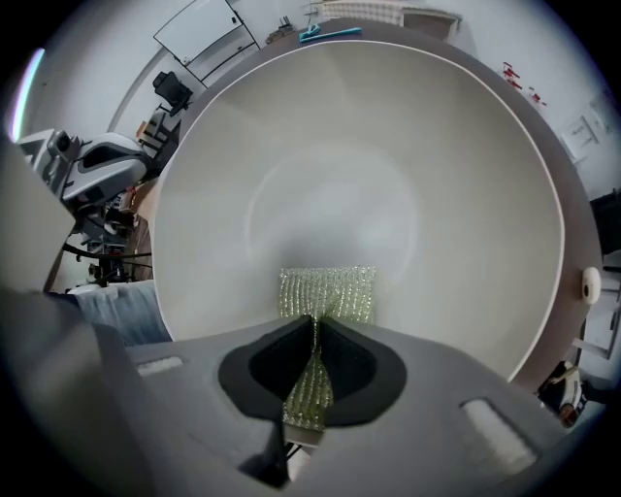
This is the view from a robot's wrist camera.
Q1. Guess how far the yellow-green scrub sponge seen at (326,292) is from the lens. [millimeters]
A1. 124 mm.

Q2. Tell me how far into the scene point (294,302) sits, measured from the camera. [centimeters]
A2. 12.5 cm.

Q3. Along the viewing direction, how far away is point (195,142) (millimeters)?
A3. 118 mm.

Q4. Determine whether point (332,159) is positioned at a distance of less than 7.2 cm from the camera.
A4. No.

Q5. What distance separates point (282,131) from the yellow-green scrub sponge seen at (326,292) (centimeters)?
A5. 19.0 cm.

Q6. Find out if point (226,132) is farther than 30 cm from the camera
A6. No.

